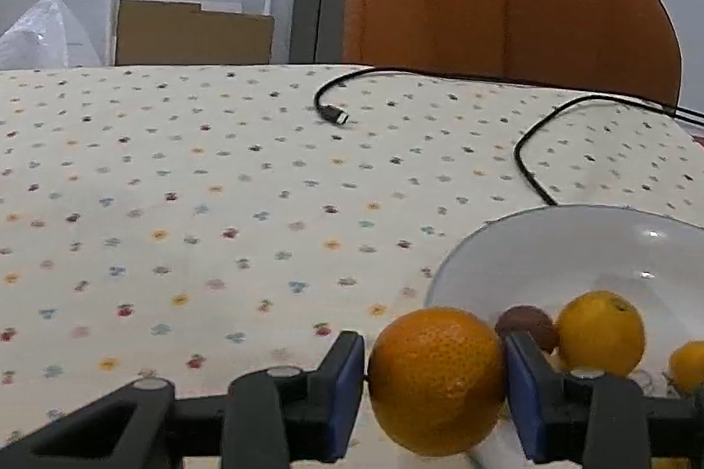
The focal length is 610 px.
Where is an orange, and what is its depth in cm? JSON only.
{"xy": [437, 362], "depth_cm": 13.4}
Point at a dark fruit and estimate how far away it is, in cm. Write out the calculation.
Position in the image: (528, 314)
Opposite edges: (500, 316), (557, 335)
Size in the image = √((557 − 500)² + (335 − 316)²) = 60 px
Actual size ≈ 2.4 cm
Distance from the camera = focal length × actual size ÷ size in the image = 610 × 2.4 ÷ 60 = 24.4 cm
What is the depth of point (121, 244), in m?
0.279
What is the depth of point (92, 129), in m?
0.368
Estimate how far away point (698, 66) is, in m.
1.310
